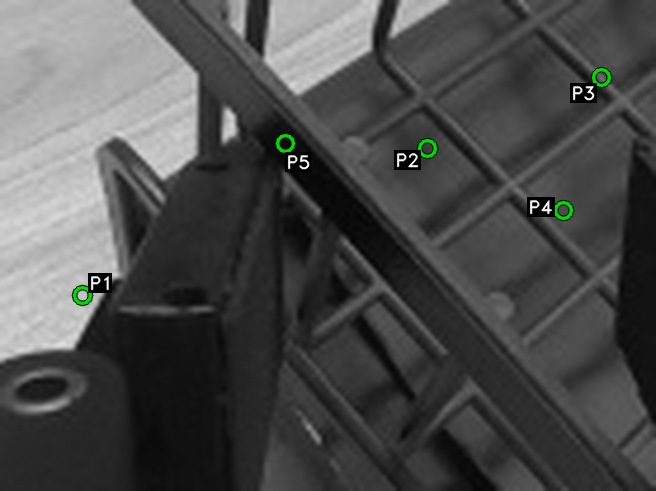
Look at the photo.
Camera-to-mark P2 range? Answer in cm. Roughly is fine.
17 centimeters

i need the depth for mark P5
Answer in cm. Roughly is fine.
9 centimeters

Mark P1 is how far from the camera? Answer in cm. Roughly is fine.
19 centimeters

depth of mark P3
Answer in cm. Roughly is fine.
18 centimeters

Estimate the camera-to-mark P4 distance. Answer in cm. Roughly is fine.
17 centimeters

